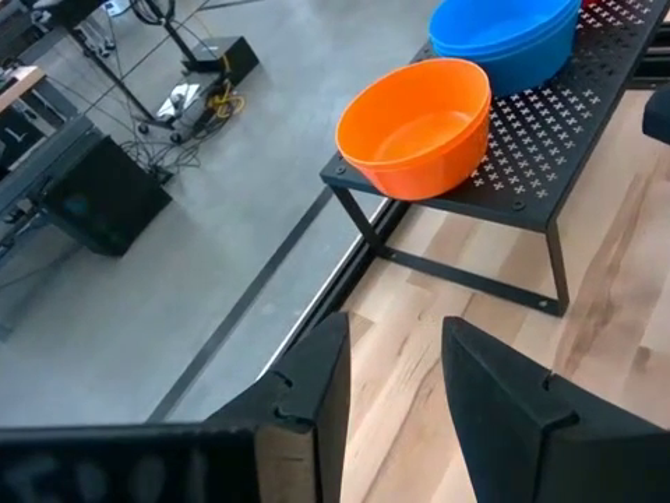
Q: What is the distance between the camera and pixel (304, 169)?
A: 223 centimeters
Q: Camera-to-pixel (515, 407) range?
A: 7 centimeters
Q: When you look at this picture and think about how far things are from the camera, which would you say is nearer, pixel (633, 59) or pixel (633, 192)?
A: pixel (633, 59)
